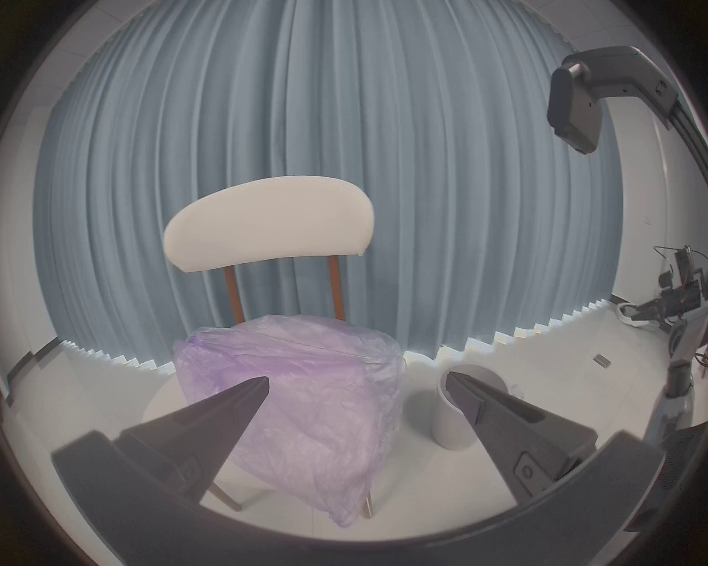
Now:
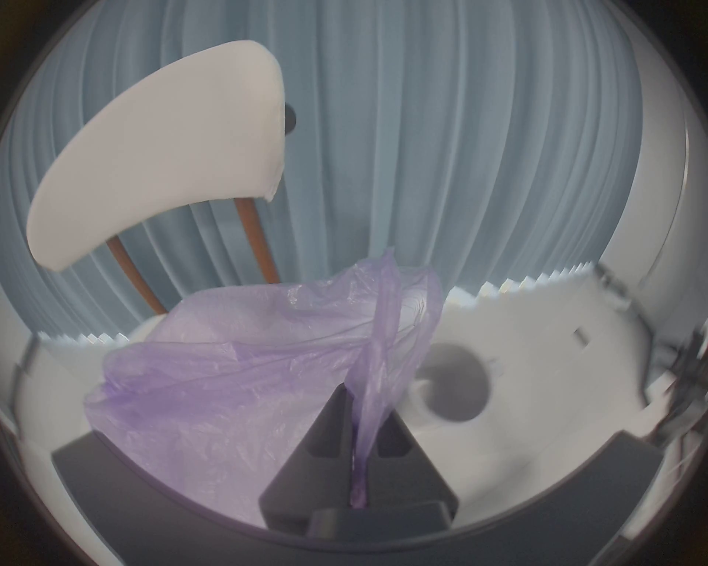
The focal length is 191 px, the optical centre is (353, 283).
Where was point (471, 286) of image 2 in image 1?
[484, 335]
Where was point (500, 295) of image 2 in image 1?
[516, 339]
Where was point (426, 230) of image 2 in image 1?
[439, 287]
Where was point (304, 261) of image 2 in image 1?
[353, 309]
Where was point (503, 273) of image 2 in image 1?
[513, 319]
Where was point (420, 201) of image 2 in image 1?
[432, 266]
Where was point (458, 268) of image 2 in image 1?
[470, 316]
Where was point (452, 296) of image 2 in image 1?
[470, 345]
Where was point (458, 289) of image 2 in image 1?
[473, 339]
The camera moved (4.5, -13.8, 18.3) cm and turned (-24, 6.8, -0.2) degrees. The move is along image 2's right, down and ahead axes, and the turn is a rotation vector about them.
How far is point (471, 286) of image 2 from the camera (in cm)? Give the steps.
In image 1: (484, 335)
Lens distortion: too large to triangulate
Depth ≈ 82.9 cm
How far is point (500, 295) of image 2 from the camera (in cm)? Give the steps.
In image 1: (516, 339)
Lens distortion: too large to triangulate
Depth ≈ 90.4 cm
